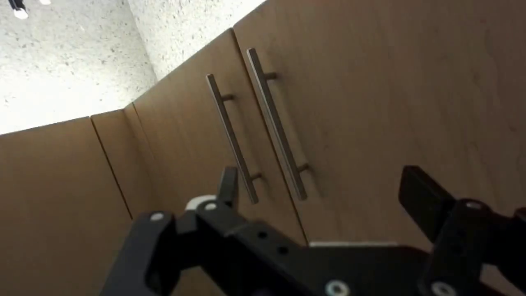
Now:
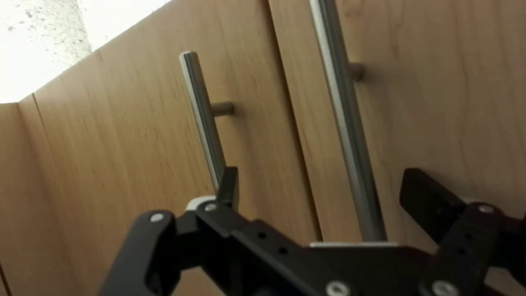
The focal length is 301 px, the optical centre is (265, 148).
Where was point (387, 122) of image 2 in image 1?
[287, 94]
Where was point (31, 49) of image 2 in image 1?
[115, 75]
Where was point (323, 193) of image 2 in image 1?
[272, 129]
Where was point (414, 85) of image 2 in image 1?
[292, 78]
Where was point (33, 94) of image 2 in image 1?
[132, 103]
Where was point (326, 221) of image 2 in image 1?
[275, 141]
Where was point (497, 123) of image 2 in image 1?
[317, 89]
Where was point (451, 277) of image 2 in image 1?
on the gripper
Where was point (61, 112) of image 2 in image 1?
[150, 111]
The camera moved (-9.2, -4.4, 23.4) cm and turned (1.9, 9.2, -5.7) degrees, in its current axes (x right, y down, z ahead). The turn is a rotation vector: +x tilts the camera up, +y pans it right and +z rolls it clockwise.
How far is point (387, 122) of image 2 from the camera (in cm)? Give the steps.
In image 1: (287, 94)
Lens distortion: small
With the camera's turn undone = (287, 94) rotated by (-1.9, -9.2, 5.7) degrees = (243, 104)
Shift in x = 243 - 387 = -144 px
Pixels from centre = 243 - 265 = -22 px
Depth = (focal length * move right - pixels from centre * move ahead) / shift = (301 * (-9.2) - (-22) * 23.4) / (-144) = (-2769.2 - (-514.8)) / (-144) = -2254.4 / (-144) = 15.7 cm
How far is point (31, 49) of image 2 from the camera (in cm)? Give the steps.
In image 1: (115, 75)
Lens distortion: small
With the camera's turn undone = (115, 75) rotated by (-1.9, -9.2, 5.7) degrees = (59, 61)
Shift in x = 59 - 31 = 28 px
Pixels from centre = 59 - 265 = -206 px
Depth = (focal length * move right - pixels from centre * move ahead) / shift = (301 * (-9.2) - (-206) * 23.4) / 28 = (-2769.2 - (-4820.4)) / 28 = 2051.2 / 28 = 73.3 cm
